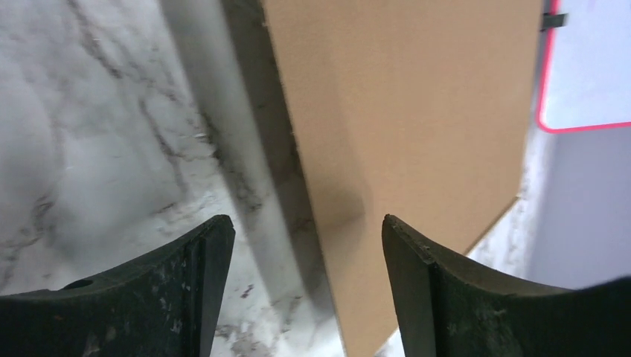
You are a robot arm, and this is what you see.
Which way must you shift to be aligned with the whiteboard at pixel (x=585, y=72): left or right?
right
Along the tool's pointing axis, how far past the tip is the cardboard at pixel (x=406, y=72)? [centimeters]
about 5.5 cm
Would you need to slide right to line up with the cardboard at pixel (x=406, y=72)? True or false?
true
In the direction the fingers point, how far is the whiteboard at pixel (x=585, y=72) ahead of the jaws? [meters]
about 0.258 m
